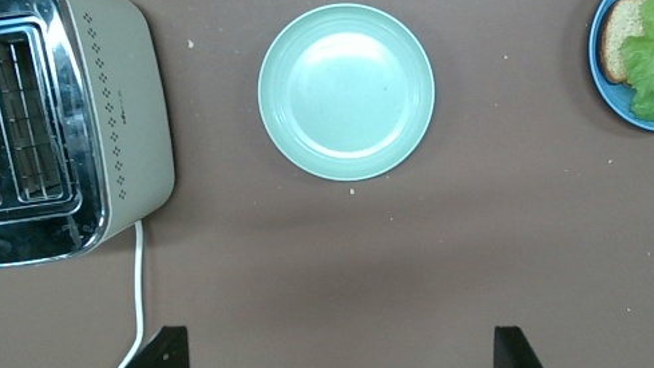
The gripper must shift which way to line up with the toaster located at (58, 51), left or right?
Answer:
left
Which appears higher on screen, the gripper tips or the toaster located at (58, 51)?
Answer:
the toaster located at (58, 51)
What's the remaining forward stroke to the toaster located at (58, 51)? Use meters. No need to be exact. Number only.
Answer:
0.27
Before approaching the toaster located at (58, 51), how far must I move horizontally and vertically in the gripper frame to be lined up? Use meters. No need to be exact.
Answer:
left 0.25 / up 0.11
